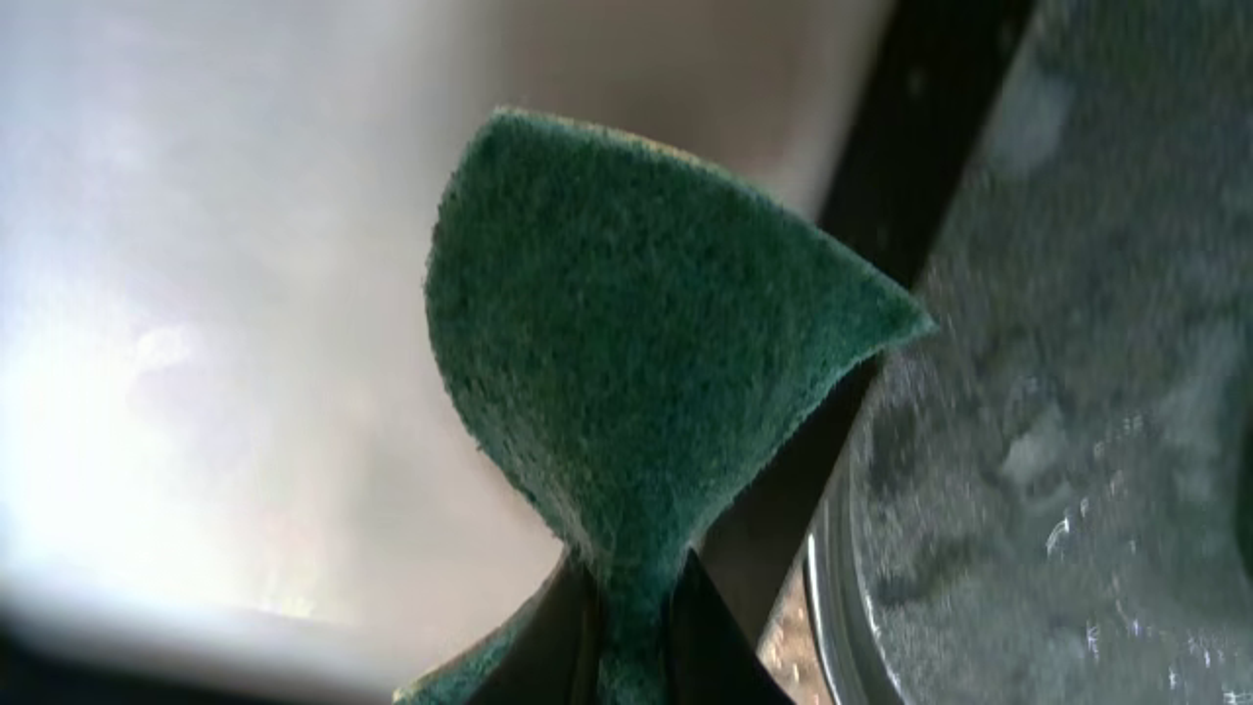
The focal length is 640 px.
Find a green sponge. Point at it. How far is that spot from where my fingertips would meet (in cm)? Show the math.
Where the fingertips would meet: pixel (625, 578), depth ~ 9.5 cm
Green sponge: pixel (654, 316), depth ~ 7.9 cm
Forward = object depth - fingertip depth = 7.9 - 9.5 = -1.6 cm
Right of the fingertips ~ 0.4 cm
Down from the fingertips ~ -3.8 cm
Distance = sqrt(forward**2 + right**2 + down**2) = sqrt((-1.6)**2 + 0.4**2 + (-3.8)**2) = 4.1 cm
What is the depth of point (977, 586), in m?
0.17
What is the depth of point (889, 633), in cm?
17.0
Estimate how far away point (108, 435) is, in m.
0.15
